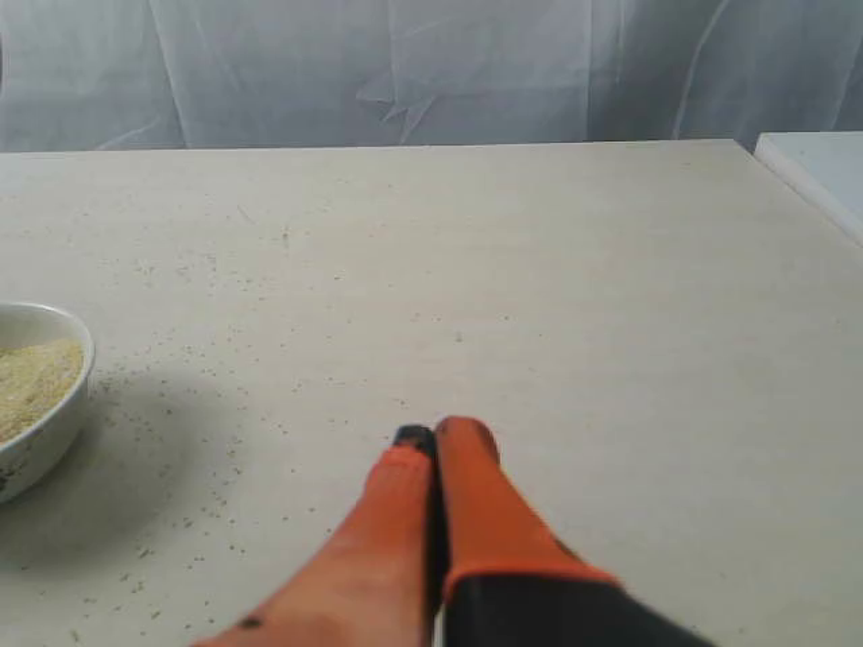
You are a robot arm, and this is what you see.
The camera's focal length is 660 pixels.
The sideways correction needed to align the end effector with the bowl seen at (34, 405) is seven inches left.
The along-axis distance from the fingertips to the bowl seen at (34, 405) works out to seven inches.
